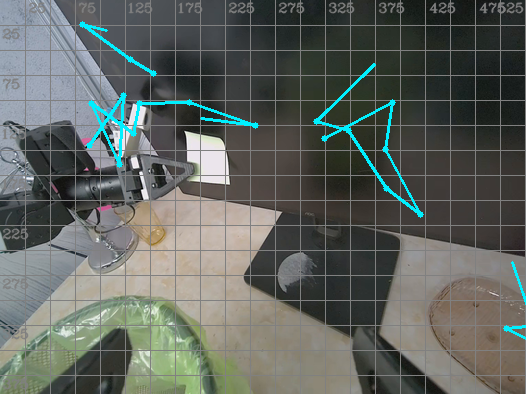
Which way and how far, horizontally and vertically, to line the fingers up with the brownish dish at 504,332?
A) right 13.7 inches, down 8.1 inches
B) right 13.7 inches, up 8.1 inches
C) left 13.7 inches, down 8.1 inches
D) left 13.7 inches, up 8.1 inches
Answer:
A)
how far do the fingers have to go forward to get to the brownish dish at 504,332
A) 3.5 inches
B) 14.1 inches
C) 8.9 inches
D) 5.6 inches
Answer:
D)
